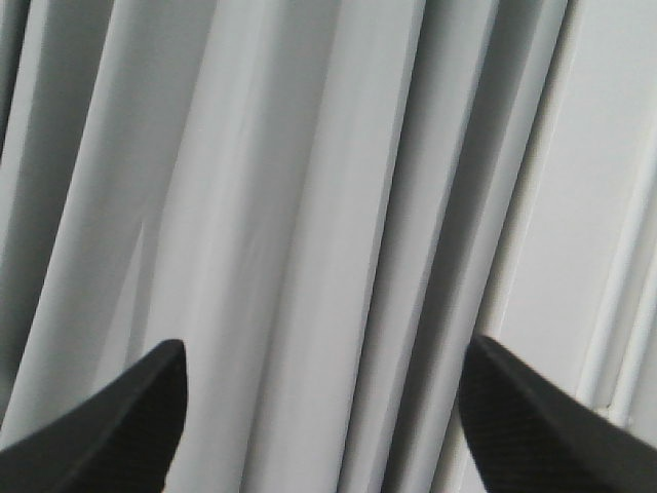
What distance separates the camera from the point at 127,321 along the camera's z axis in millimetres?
611

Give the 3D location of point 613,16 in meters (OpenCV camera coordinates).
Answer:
(0.326, -0.254, 0.587)

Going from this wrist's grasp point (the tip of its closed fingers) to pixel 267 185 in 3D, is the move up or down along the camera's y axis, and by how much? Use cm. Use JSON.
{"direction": "up", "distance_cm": 9.0}

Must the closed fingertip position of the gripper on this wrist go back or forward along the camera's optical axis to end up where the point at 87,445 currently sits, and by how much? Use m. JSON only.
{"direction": "back", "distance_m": 0.046}

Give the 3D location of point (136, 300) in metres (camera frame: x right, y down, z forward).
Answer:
(-0.238, 0.078, 0.612)

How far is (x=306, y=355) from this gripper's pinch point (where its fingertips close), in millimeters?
500

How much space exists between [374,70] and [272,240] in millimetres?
228

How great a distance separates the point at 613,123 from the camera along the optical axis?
0.588m

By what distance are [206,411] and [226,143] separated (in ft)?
0.999

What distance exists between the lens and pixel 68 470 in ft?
0.211

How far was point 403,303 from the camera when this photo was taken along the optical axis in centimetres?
59.5

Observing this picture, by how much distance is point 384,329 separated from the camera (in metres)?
0.601

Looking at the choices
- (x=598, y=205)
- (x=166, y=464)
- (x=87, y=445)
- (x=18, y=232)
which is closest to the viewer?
(x=87, y=445)

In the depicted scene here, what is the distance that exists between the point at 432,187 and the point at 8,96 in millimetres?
478

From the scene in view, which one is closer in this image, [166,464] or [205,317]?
[166,464]

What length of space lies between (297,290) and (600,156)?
38.9 cm

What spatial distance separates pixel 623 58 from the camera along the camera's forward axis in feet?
1.923

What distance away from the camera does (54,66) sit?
1.801 ft

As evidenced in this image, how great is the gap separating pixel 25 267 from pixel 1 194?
0.272ft

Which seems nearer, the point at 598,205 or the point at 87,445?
the point at 87,445

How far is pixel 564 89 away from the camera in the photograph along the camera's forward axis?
595 mm

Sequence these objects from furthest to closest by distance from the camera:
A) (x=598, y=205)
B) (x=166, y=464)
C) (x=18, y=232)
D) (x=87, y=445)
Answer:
(x=598, y=205) → (x=18, y=232) → (x=166, y=464) → (x=87, y=445)

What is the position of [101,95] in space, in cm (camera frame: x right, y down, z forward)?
(-24.9, -15.2, 54.7)

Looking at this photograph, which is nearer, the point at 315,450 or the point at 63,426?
the point at 63,426

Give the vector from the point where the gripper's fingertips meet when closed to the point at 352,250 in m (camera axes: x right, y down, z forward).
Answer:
(0.023, -0.015, 0.468)

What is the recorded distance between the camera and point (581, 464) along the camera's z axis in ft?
0.219

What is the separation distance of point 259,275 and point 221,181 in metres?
0.117
